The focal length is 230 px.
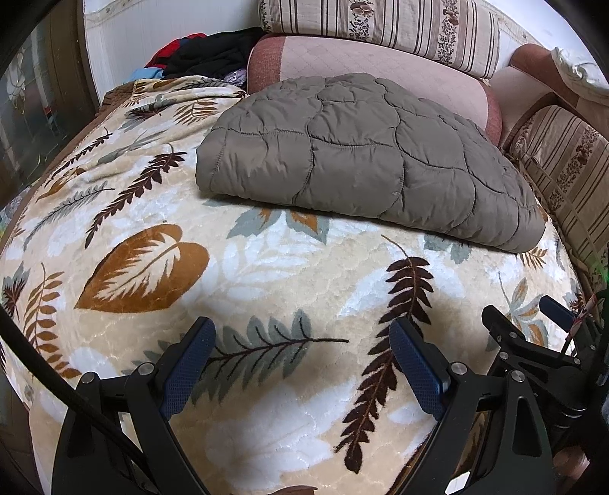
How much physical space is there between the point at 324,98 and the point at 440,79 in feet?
1.61

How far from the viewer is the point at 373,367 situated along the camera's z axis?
173 mm

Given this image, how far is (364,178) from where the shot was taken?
21.9cm

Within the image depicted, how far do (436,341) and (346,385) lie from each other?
0.10 metres

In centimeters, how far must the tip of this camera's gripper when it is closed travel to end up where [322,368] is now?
7.2

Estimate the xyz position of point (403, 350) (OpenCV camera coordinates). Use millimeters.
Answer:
(47, 45, 95)

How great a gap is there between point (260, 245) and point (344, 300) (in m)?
0.10

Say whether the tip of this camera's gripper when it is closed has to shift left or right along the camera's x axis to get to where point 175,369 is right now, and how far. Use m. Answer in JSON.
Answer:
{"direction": "left", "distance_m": 0.048}

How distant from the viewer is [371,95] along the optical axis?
10.22 inches

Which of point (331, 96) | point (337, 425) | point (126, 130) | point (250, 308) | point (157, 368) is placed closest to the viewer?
point (157, 368)

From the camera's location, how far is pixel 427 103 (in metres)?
0.32

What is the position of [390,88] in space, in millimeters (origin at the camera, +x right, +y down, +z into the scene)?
(144, -273, 294)

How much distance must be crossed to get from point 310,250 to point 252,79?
56.9cm

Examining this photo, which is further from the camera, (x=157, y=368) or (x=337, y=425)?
(x=337, y=425)

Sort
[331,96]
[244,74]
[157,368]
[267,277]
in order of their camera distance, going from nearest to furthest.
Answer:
1. [157,368]
2. [267,277]
3. [331,96]
4. [244,74]

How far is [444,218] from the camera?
234mm

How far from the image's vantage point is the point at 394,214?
0.24 meters

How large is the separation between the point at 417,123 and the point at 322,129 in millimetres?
126

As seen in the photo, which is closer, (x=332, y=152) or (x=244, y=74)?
(x=332, y=152)

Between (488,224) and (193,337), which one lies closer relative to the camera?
(193,337)

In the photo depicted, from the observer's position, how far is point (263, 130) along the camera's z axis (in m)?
0.22

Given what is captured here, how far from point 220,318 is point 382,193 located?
0.20 meters

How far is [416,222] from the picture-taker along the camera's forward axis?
0.810 feet

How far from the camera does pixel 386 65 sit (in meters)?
0.43

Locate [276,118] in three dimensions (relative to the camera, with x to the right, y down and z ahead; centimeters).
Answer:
(-2.9, -15.3, 23.0)

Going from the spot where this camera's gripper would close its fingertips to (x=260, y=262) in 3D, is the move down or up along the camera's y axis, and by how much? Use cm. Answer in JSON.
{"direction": "up", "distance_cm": 2.7}

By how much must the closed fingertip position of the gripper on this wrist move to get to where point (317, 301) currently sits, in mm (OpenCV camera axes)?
(13, 8, 79)
